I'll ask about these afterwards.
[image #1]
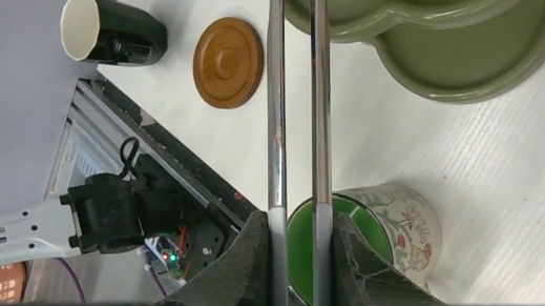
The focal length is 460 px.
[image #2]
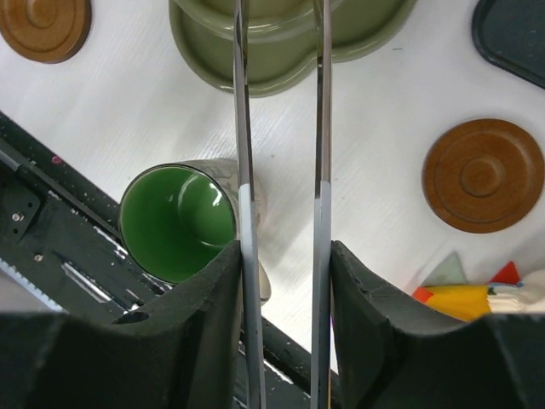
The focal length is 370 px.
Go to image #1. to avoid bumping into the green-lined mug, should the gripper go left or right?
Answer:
left
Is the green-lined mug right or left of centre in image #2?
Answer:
left
